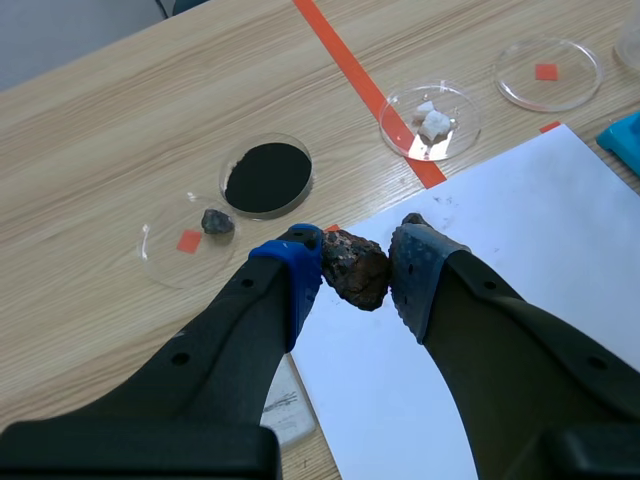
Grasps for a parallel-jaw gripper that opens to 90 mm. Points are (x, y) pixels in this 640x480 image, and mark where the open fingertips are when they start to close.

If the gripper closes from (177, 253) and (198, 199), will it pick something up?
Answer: No

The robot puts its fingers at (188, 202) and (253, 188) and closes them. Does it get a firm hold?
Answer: No

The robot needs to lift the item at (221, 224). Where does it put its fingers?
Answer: [[199, 243], [240, 211]]

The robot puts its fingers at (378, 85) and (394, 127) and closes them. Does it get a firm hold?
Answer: No

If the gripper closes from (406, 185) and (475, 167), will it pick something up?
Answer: No

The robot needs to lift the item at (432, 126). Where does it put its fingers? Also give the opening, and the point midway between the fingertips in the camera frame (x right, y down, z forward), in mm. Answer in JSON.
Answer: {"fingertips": [[407, 138], [449, 111]], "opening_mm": 49, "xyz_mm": [98, -114, 366]}

